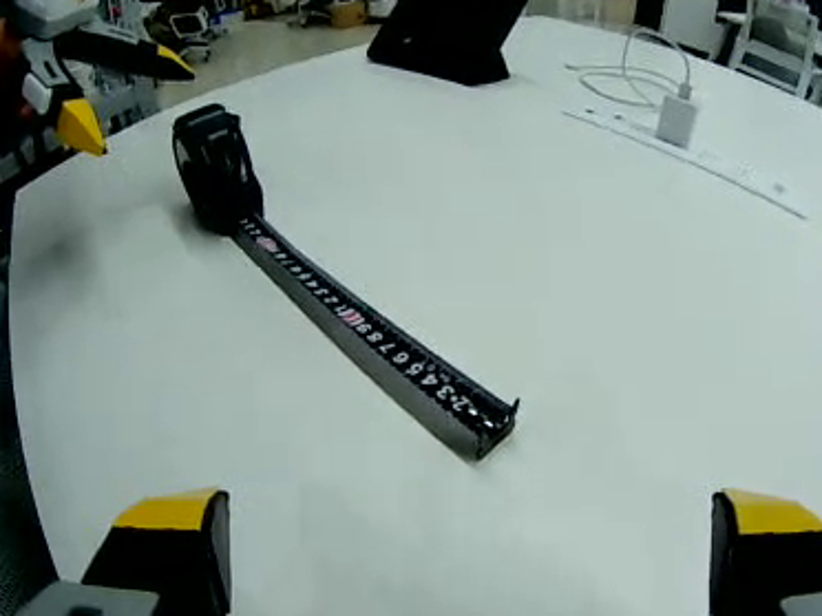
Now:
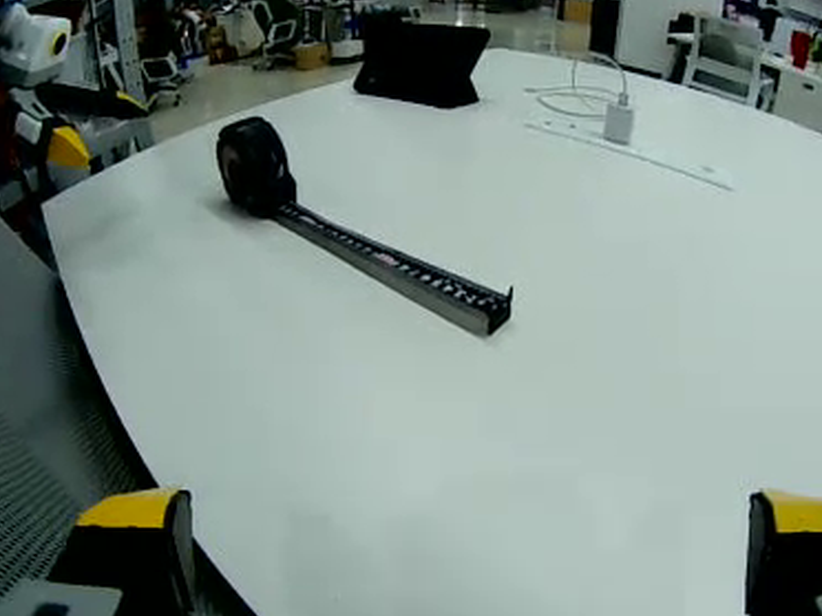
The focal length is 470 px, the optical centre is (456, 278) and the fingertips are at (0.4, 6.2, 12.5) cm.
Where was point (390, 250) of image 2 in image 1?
[360, 298]
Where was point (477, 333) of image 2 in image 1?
[465, 454]
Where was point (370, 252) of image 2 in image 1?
[335, 299]
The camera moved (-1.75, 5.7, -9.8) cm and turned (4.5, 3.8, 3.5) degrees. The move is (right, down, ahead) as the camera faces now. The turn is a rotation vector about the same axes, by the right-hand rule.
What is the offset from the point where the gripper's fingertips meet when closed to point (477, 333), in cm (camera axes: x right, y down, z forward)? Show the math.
In image 1: (465, 454)
Lens distortion: small
With the camera's turn undone = (465, 454) rotated by (-4.5, -3.8, -3.5) degrees = (446, 498)
Disparity in y = 498 - 333 = 165 px
Pixels from centre = 498 - 278 = 220 px
Depth = (focal length · move down - pixels from centre · move ahead) / disparity = (470 · 5.7 - 220 · (-9.8)) / 165 = (2679 - (-2156)) / 165 = 4835 / 165 = 29.3 cm
Right of the camera = (x - centre x) · depth / focal length = (477 - 456) · 29.3 / 470 = 1.3 cm
Down from the camera = (y - centre y) · depth / focal length = (333 - 278) · 29.3 / 470 = 3.4 cm
Offset = (right, down, depth) - fingertips = (1.3, 3.4, 29.3) - (0.4, 6.2, 12.5) = (0.9, -2.8, 16.8) cm
Is that point where the fingertips would close? no
